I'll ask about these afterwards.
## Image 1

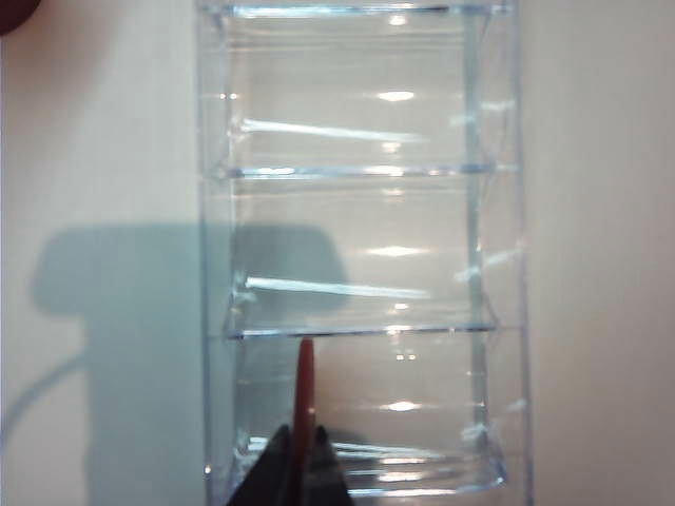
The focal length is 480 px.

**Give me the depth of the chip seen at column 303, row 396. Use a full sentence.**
The distance between the camera and the chip seen at column 303, row 396 comes out to 0.098 metres.

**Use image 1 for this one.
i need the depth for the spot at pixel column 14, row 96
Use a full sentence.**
Measured from the camera, the spot at pixel column 14, row 96 is 0.132 metres away.

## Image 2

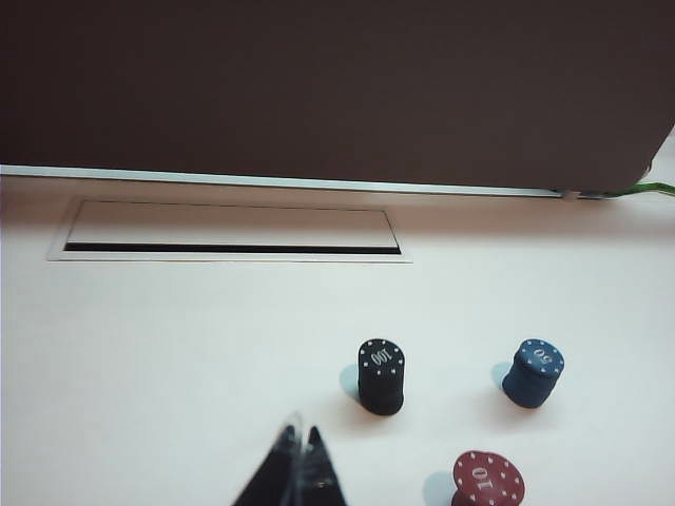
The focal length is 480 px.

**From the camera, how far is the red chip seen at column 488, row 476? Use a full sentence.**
Along the camera's viewing axis, the red chip seen at column 488, row 476 is 0.327 metres out.

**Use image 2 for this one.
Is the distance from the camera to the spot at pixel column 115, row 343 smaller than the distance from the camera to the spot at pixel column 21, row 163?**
yes

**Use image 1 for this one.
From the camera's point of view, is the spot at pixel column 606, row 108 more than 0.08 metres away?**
yes

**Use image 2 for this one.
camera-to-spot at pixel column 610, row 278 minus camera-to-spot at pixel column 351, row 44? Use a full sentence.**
Behind the spot at pixel column 351, row 44, at a greater camera distance, sits the spot at pixel column 610, row 278, by 0.083 metres.

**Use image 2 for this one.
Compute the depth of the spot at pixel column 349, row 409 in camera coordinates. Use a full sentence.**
The camera sees the spot at pixel column 349, row 409 at a depth of 0.412 metres.

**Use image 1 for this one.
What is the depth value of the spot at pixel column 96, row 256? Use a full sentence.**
The spot at pixel column 96, row 256 appears at a camera distance of 0.132 metres.

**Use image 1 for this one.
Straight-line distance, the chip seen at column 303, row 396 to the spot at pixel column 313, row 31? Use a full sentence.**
The spot at pixel column 313, row 31 lies at a distance from the chip seen at column 303, row 396 of about 0.098 metres.

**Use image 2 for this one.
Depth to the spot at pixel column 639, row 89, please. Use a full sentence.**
The camera is separated from the spot at pixel column 639, row 89 by 0.632 metres.

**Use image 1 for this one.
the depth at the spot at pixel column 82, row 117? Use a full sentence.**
From where the picture was taken, the spot at pixel column 82, row 117 is about 0.132 metres away.

